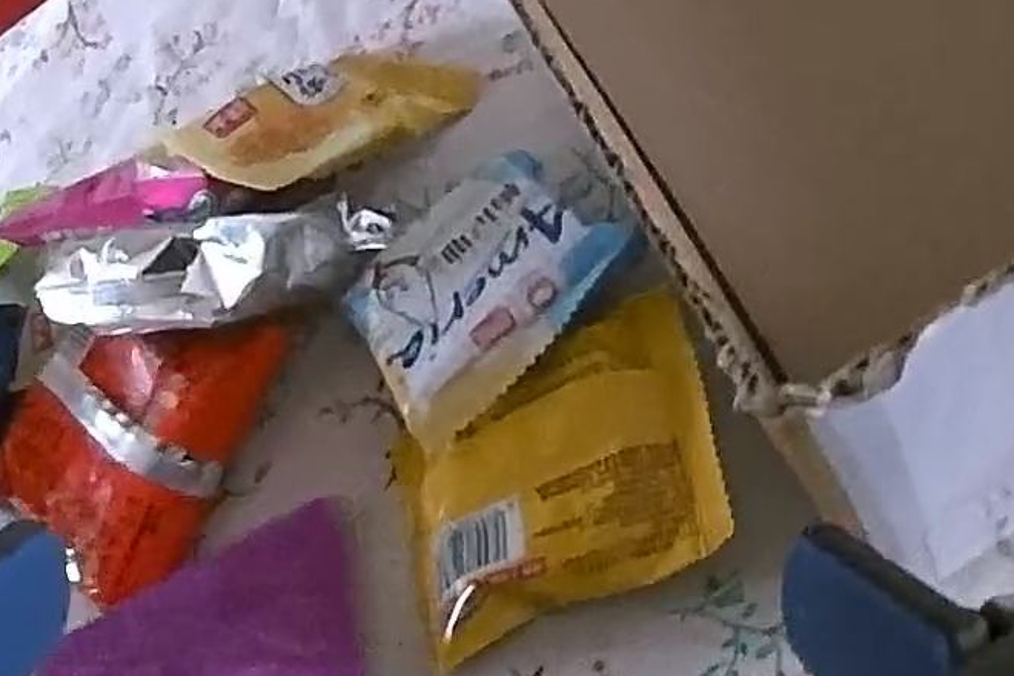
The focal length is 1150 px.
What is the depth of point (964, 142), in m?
0.235
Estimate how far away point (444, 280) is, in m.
0.278
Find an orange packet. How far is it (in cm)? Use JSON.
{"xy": [134, 447], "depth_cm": 28.2}
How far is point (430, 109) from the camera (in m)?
0.328
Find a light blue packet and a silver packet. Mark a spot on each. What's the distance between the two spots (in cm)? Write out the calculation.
Light blue packet: at (487, 294), depth ~ 26.4 cm
Silver packet: at (195, 271), depth ~ 28.9 cm
Difference across the image ~ 7.3 cm
Depth difference = 28.9 - 26.4 = 2.5 cm
Distance = sqrt(difference across the image**2 + depth difference**2) = sqrt(7.3**2 + 2.5**2) = 7.7 cm
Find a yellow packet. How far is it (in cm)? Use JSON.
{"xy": [564, 478], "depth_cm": 23.1}
